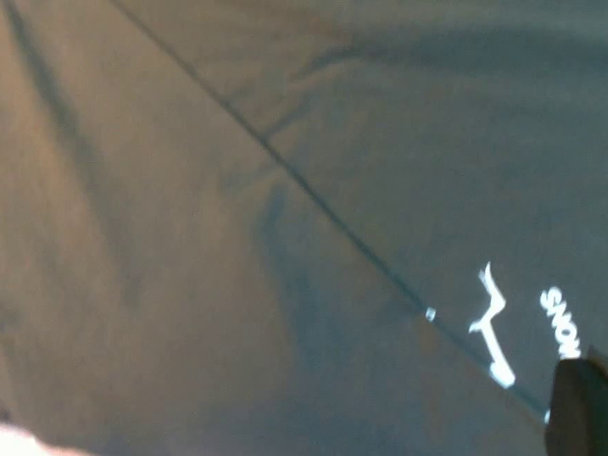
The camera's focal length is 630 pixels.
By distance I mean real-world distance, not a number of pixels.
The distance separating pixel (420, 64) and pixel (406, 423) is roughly 18.3 cm.
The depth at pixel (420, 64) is 33.2 cm.
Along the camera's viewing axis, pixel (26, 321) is 33.3 cm out.
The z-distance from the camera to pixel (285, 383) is 29.9 cm.
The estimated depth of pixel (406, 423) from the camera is 28.3 cm.
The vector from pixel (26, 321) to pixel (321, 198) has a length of 16.0 cm.
